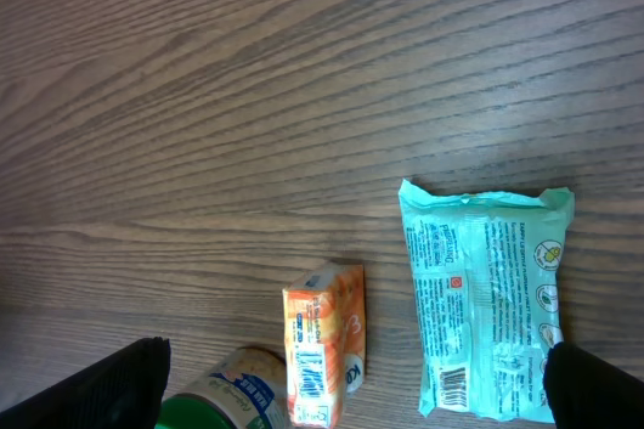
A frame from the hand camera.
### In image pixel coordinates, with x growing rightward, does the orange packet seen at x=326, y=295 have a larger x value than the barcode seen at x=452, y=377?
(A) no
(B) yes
A

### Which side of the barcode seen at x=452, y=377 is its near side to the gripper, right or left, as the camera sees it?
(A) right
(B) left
B

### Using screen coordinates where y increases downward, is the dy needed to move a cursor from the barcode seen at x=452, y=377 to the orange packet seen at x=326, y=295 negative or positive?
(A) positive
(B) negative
B

